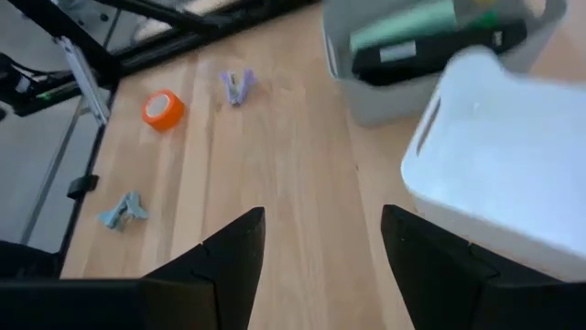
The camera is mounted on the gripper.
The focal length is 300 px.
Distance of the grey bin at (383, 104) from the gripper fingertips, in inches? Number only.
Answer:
8.8
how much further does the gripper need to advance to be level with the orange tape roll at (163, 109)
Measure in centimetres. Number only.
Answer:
35.6
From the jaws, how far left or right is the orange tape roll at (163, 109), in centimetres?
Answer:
21.3 to the left
